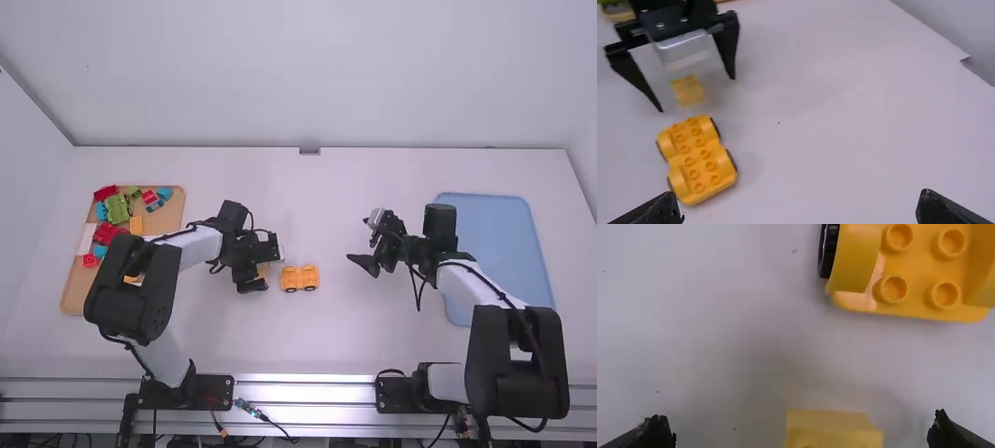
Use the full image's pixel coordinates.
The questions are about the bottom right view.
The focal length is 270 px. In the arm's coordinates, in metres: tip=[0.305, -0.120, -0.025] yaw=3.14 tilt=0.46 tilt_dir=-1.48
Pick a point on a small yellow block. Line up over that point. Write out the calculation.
Small yellow block: pixel (832, 445)
Spot straight below the gripper: (799, 432)
Gap right in the picture ≈ 0.011 m
Gap up in the picture ≈ -0.001 m
Picture right, in the arm's axes = (cos(yaw), sin(yaw)) = (cos(3.14), sin(3.14)) = (-1.000, 0.002)
Picture up, in the arm's axes = (-sin(yaw), cos(yaw)) = (-0.002, -1.000)
Move = gap right · picture right + gap up · picture up = 0.011 · (-1.000, 0.002) + (-0.001) · (-0.002, -1.000) = (-0.011, 0.001) m
Target = tip + move = (0.305, -0.120) + (-0.011, 0.001) = (0.294, -0.119) m
Length of the move = √((-0.011)² + 0.001²) = 0.011 m
Lined up to begin with (within 0.02 m)? 0.011 < 0.02, so yes
